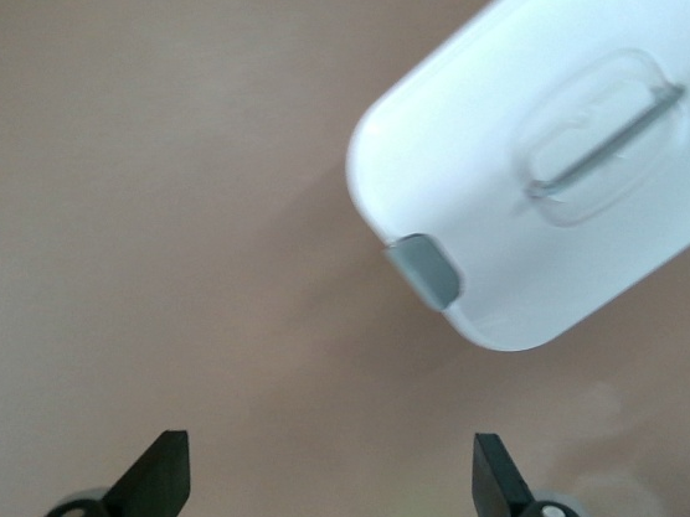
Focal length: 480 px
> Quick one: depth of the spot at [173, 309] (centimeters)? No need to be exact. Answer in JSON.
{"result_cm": 52}
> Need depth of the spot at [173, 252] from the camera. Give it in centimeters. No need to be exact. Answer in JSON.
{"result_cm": 50}
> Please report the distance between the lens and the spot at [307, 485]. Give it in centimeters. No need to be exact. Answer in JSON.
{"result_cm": 60}
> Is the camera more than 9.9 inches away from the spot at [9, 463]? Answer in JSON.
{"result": true}
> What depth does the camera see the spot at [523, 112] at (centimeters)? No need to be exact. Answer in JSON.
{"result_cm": 34}
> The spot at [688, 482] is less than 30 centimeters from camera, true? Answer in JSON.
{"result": false}
